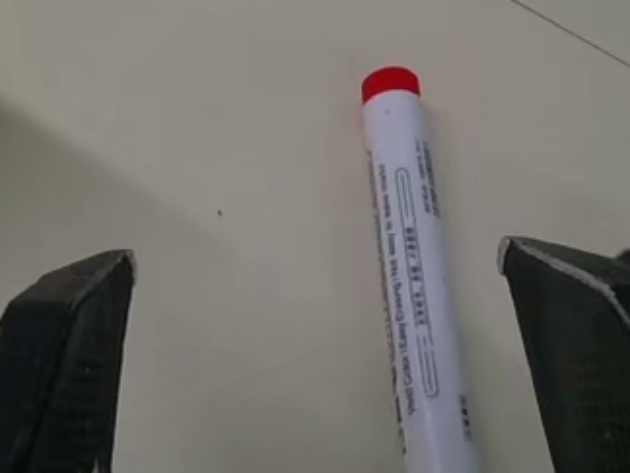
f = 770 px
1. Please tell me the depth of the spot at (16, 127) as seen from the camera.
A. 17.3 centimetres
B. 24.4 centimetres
A
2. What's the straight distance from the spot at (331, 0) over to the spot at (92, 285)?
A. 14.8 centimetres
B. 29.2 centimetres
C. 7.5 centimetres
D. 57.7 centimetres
A
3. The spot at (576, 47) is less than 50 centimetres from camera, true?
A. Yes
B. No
A
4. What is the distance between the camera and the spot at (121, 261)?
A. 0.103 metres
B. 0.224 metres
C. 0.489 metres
A
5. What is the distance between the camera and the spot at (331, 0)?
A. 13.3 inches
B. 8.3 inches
B
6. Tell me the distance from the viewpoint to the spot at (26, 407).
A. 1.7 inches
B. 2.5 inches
B
